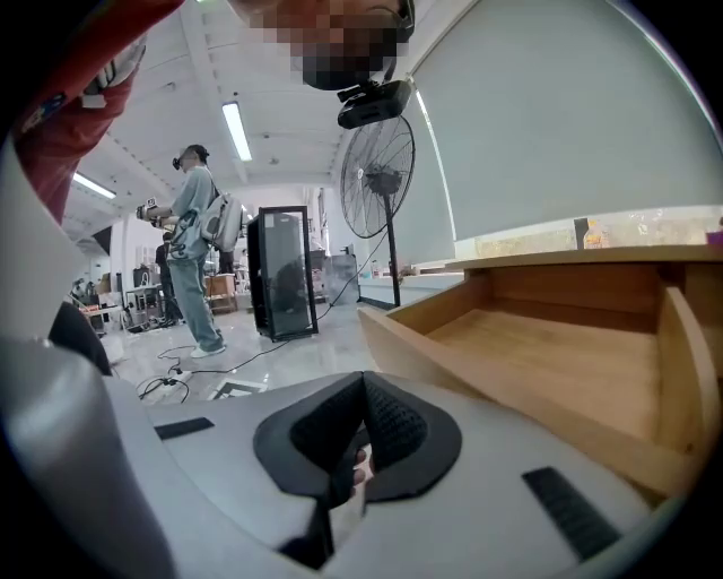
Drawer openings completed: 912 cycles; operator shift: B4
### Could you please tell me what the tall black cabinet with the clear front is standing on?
The shiny, light-coloured floor.

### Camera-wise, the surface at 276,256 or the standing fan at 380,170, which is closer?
standing fan at 380,170

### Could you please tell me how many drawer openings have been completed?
912 cycles

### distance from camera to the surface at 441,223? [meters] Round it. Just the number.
1.3

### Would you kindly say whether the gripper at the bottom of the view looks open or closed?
It looks partly open.

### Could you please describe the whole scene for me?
This is a bright indoor workspace with a white ceiling, strip lights and a shiny floor with cables on it. An open, empty wooden drawer is on the right, with a large black fan and a dark cabinet further back. A person in light clothing wearing a headset and a backpack stands on the left, while someone in red is close to the camera.

